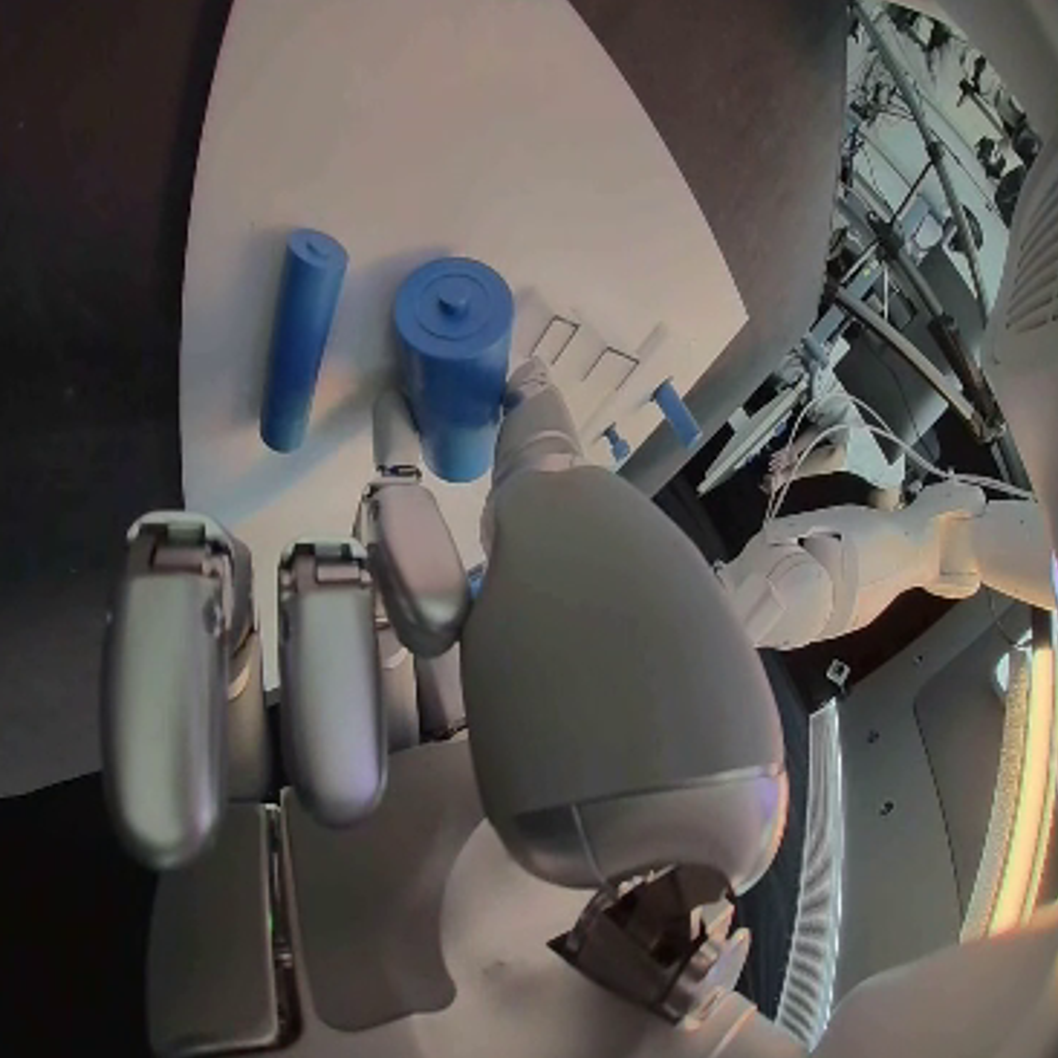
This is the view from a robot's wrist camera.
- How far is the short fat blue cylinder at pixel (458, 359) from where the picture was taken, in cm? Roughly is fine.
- Approximately 9 cm.
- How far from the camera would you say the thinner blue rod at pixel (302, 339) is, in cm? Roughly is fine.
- The depth is 8 cm.
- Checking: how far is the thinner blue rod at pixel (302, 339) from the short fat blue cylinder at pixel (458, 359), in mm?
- approx 38 mm
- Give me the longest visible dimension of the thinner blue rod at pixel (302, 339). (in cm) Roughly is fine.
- around 5 cm
